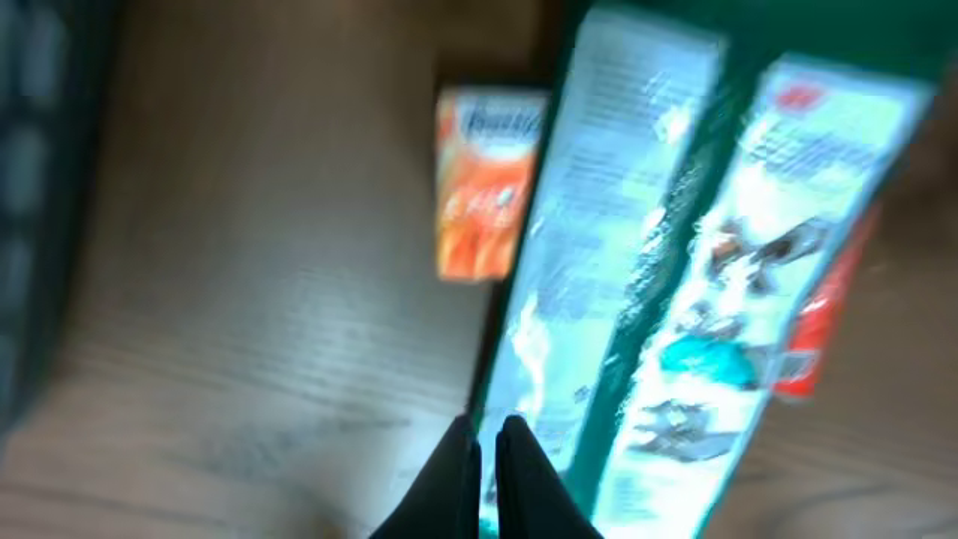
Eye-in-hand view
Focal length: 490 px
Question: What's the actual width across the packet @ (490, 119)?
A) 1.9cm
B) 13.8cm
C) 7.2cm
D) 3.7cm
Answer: D) 3.7cm

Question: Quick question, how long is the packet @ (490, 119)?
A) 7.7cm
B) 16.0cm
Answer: A) 7.7cm

